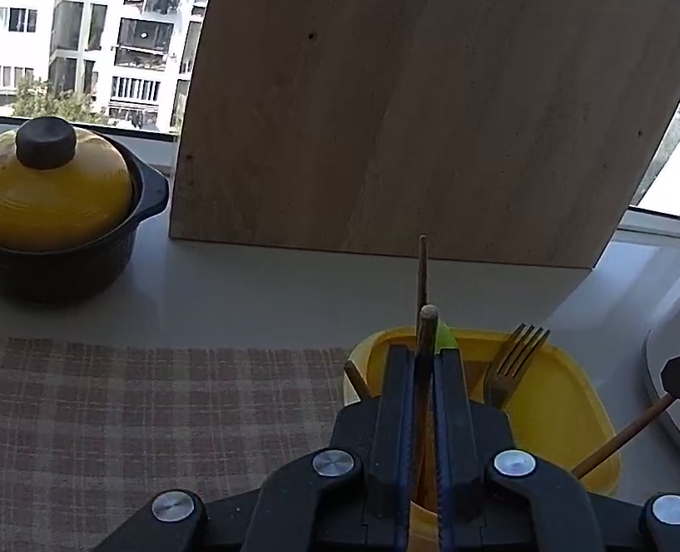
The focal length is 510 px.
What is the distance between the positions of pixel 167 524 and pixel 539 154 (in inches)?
20.90

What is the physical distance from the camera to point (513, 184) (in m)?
0.53

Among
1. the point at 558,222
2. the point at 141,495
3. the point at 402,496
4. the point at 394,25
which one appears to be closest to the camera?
the point at 402,496

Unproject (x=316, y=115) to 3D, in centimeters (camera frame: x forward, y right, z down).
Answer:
(42.7, -2.2, -13.8)

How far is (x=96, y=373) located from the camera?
1.121 feet

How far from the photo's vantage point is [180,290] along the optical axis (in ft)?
1.40

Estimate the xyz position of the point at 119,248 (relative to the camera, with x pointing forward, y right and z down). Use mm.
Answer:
(372, -172, -18)

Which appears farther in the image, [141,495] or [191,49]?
[191,49]

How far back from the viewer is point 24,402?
302 mm

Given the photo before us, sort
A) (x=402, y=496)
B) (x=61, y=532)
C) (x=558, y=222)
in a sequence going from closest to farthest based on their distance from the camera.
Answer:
(x=402, y=496) → (x=61, y=532) → (x=558, y=222)

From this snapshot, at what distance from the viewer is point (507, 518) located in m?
0.07

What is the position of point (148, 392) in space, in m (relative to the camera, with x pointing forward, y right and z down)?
(0.345, -0.139, 0.085)

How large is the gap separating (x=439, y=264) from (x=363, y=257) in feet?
0.30

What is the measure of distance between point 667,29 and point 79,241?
0.62 meters

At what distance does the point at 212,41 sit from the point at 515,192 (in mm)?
355

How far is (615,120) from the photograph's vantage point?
507mm

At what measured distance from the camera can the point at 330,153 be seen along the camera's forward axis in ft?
1.49

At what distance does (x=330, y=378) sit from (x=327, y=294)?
3.88 inches

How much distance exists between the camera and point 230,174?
1.453 feet

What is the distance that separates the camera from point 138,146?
0.52 m

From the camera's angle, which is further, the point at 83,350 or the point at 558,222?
the point at 558,222

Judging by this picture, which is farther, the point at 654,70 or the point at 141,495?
the point at 654,70

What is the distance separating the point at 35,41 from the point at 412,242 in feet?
1.54
